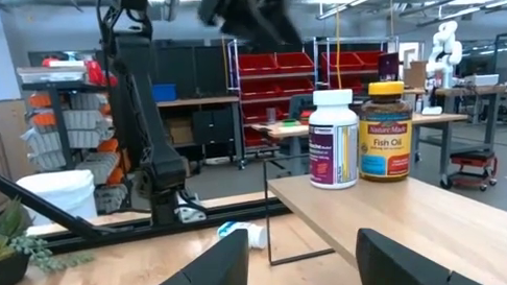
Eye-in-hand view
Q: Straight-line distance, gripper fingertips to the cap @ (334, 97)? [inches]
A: about 14.7 inches
